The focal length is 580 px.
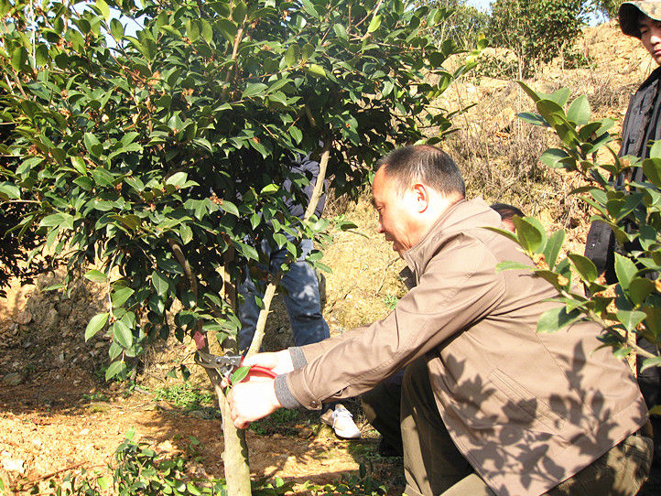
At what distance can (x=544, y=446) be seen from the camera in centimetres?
194

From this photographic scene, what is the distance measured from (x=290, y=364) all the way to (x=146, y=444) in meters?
1.01

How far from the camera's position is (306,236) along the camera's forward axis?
2295mm

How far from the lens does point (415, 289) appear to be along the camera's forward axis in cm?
192

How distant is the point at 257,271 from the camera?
2549 mm

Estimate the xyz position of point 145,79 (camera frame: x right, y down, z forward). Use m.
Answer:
(-0.61, -0.56, 1.91)

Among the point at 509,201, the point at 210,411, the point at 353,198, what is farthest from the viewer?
the point at 509,201

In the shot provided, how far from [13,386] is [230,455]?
366 centimetres

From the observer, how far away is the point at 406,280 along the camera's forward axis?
247 cm

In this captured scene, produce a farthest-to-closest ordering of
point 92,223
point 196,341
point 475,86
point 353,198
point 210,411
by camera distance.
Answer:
point 475,86 → point 210,411 → point 353,198 → point 196,341 → point 92,223

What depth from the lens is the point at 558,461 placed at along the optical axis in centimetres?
191

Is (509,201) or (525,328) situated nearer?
(525,328)

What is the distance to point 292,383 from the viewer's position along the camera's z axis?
1987 millimetres

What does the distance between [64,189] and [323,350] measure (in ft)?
3.70

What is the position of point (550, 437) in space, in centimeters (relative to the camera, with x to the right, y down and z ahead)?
(72, 62, 193)

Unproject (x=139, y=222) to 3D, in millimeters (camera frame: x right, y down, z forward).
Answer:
(-585, -77, 1779)

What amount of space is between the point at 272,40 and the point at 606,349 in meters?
1.67

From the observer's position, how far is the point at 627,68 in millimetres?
8413

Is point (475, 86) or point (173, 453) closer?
point (173, 453)

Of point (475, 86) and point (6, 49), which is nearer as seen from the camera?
point (6, 49)

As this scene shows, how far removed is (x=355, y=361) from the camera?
6.36 ft

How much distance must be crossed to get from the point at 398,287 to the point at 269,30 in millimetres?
4030

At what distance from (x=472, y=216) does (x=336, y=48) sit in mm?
779
